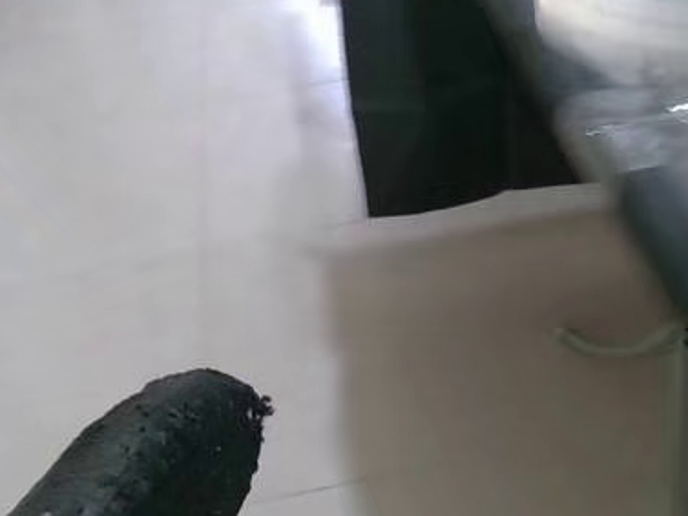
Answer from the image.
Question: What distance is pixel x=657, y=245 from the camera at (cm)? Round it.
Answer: 24 centimetres

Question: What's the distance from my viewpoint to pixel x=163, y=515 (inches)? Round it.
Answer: 3 inches

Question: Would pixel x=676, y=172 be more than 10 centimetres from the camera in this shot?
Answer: Yes

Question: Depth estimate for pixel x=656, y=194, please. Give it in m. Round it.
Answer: 0.25 metres

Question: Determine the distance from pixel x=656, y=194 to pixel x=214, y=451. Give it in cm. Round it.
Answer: 21 centimetres

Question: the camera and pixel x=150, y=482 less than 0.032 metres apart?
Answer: No

